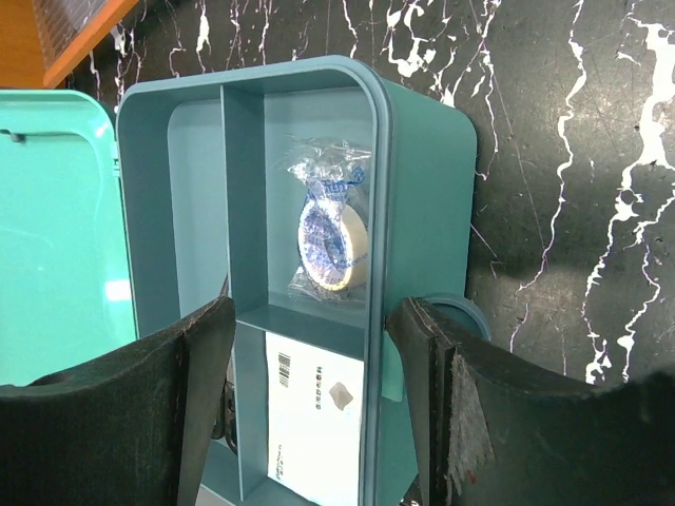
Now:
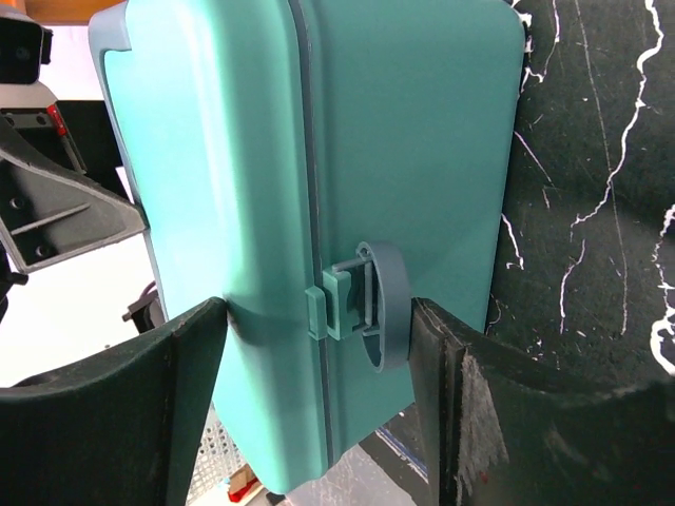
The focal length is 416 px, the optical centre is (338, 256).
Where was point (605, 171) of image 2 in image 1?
[540, 248]
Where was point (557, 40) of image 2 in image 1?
[496, 151]
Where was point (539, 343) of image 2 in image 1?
hidden
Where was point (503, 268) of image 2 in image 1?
hidden
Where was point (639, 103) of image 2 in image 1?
[561, 199]
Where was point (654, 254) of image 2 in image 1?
[582, 310]
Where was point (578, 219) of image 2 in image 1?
[521, 287]
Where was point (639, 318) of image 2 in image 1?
[575, 363]
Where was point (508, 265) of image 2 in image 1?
hidden
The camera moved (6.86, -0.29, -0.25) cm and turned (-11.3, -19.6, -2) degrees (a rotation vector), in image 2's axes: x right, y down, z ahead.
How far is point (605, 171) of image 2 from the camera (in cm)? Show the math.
In image 1: (540, 248)
Lens distortion: small
Corrected for the turn = (540, 248) rotated by (11.3, 19.6, 2) degrees = (773, 162)
Parallax in x = 773 − 605 = 168 px
Pixels from centre = 773 − 338 = 435 px
Depth = (focal length × move right − pixels from centre × move ahead) / parallax = (416 × 6.86 − 435 × (-0.25)) / 168 = (2853.76 − (-108.75)) / 168 = 2962.51 / 168 = 17.6 cm
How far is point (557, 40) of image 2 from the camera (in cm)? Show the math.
In image 1: (496, 151)
Lens distortion: small
Corrected for the turn = (496, 151) rotated by (11.3, 19.6, 2) degrees = (724, 29)
Parallax in x = 724 − 557 = 167 px
Pixels from centre = 724 − 338 = 386 px
Depth = (focal length × move right − pixels from centre × move ahead) / parallax = (416 × 6.86 − 386 × (-0.25)) / 167 = (2853.76 − (-96.5)) / 167 = 2950.26 / 167 = 17.7 cm
